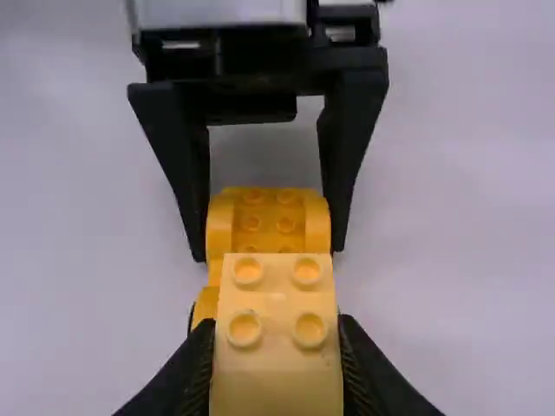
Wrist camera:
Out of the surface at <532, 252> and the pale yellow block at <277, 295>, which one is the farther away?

surface at <532, 252>

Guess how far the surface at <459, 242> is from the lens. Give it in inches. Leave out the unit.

7.2

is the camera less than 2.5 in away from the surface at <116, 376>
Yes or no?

No

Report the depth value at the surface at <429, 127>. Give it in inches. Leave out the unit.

9.1

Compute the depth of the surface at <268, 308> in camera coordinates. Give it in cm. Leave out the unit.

9.0

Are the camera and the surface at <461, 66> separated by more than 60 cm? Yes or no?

No

